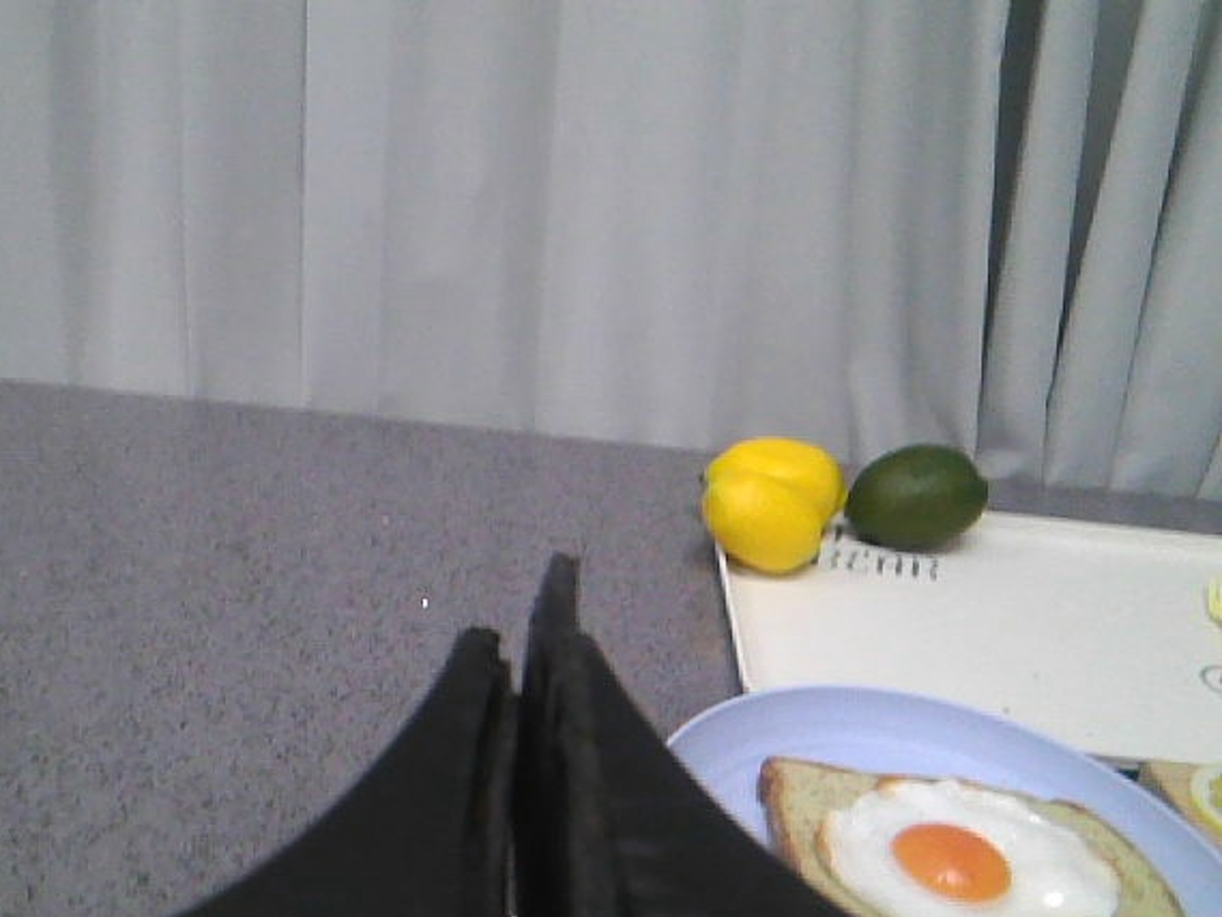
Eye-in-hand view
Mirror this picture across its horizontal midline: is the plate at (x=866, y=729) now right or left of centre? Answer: right
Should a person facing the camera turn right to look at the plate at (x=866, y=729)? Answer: no
